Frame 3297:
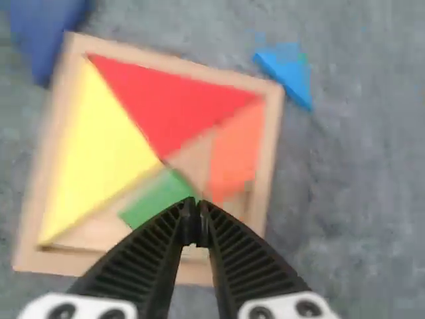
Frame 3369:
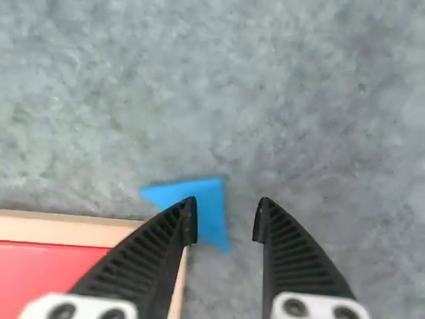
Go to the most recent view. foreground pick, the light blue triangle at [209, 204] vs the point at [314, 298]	point at [314, 298]
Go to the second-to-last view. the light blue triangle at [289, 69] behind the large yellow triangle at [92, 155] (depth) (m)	0.027
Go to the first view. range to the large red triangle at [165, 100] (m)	0.168
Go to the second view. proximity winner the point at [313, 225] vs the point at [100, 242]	point at [100, 242]
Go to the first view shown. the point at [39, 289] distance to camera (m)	0.153
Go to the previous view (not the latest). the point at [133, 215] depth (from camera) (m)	0.161
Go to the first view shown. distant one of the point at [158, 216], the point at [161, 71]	point at [161, 71]
